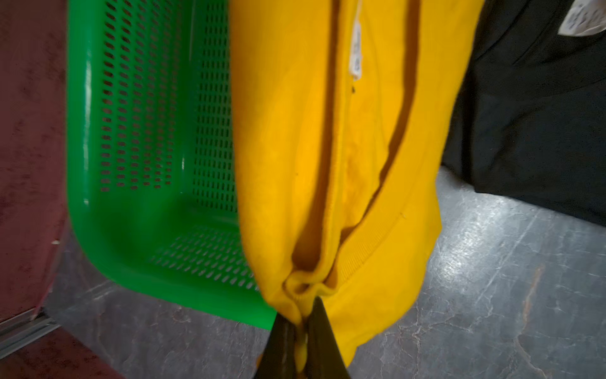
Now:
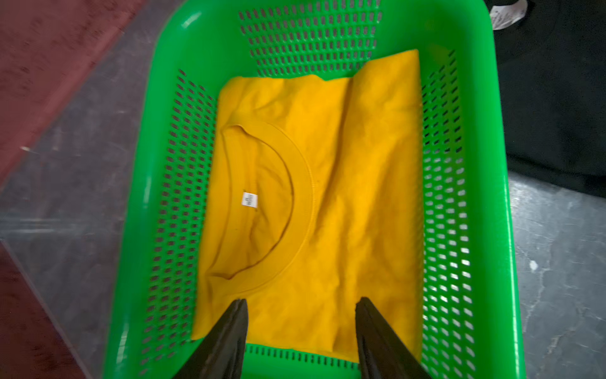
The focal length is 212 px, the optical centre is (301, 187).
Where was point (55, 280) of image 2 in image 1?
[138, 367]
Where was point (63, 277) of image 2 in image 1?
[144, 363]
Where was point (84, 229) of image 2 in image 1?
[148, 320]
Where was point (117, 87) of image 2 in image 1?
hidden
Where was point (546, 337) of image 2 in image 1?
out of view
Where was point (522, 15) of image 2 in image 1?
out of view
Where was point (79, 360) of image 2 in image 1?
out of view
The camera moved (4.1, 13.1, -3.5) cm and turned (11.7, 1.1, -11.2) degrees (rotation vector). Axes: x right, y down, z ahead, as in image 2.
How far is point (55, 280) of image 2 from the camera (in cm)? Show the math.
Same point in image 1: (138, 367)
Lens distortion: small, but non-square pixels can throw off triangulation
Depth ≈ 28.5 cm
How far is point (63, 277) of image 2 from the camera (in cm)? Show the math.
Same point in image 1: (144, 363)
Lens distortion: small, but non-square pixels can throw off triangulation
Depth ≈ 28.4 cm
